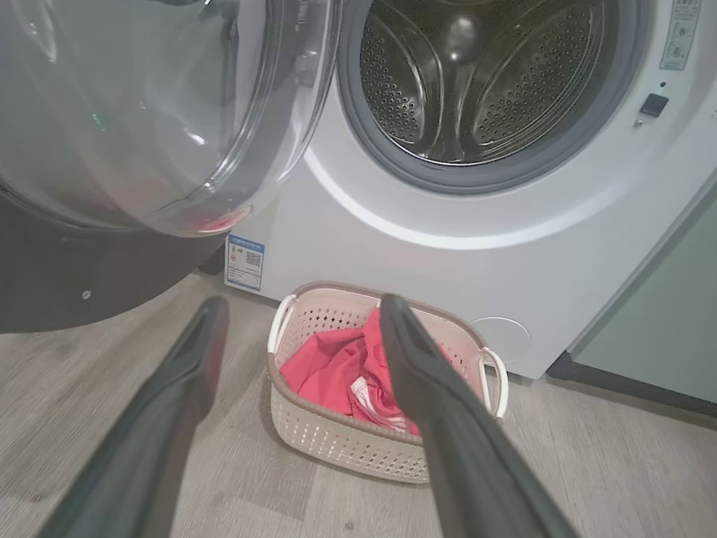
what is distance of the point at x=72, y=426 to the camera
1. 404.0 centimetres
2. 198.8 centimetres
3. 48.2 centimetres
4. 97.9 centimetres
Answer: 3. 48.2 centimetres
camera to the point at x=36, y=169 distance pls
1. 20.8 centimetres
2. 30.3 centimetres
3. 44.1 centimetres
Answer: 1. 20.8 centimetres
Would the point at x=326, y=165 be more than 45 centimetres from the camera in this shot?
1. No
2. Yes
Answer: 2. Yes
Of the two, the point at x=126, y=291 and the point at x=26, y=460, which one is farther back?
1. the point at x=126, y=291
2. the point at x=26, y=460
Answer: 2. the point at x=26, y=460
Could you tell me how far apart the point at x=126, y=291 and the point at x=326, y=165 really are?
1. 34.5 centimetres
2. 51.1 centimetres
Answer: 1. 34.5 centimetres
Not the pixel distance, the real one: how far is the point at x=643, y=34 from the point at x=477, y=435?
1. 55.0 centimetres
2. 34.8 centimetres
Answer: 1. 55.0 centimetres
